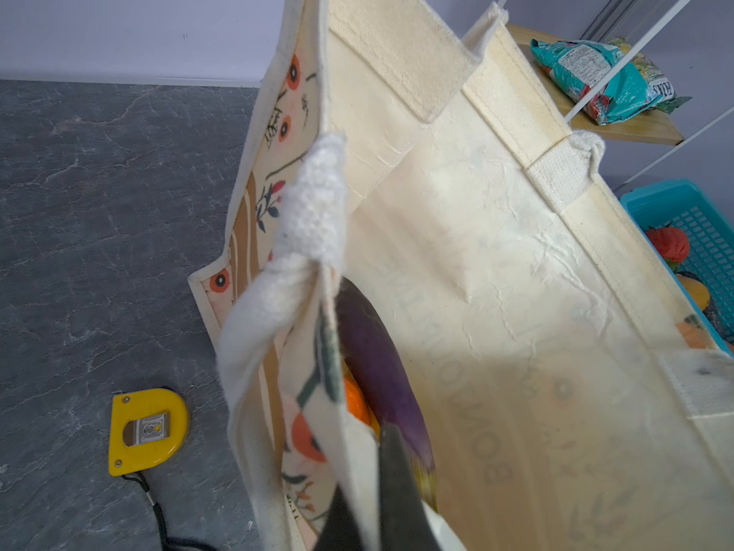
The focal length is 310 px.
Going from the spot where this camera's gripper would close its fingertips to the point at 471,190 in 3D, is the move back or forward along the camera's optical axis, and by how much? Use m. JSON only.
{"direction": "forward", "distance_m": 0.118}

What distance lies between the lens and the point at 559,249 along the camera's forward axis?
8.70 inches

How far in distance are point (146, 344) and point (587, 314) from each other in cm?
38.4

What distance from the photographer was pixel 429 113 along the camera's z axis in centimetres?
13.9

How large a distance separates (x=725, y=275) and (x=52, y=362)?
0.95 m

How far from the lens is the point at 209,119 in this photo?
430 millimetres

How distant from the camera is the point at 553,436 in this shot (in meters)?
0.23

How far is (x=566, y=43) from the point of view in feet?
1.33

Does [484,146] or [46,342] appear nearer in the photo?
[484,146]

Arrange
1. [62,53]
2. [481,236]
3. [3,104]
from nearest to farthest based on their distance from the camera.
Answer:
[481,236]
[3,104]
[62,53]

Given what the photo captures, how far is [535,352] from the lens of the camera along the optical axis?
9.85 inches

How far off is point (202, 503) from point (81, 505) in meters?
0.09

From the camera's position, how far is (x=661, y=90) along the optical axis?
455 millimetres

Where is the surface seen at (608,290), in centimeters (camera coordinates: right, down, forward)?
(16.8, 1.0, 21.4)

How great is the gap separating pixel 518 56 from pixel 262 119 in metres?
0.14

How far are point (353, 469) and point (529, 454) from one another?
0.24 m

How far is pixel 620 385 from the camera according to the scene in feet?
0.69

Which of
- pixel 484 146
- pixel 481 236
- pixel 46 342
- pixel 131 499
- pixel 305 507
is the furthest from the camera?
pixel 46 342

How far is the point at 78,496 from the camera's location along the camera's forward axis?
9.79 inches

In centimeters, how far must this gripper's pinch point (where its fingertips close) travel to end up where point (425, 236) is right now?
17.9

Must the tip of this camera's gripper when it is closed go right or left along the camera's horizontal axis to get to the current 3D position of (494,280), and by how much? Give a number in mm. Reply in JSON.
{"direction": "right", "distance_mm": 105}

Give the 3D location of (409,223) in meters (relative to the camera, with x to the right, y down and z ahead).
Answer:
(0.034, -0.039, 0.246)

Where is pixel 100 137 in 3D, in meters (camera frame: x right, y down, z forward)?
(-0.321, -0.156, 0.373)

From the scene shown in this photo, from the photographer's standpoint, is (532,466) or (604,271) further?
(532,466)

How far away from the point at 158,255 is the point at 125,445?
0.17 meters

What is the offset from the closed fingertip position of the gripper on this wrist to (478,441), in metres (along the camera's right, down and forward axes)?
(0.097, 0.085, 0.176)

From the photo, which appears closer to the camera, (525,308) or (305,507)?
(305,507)
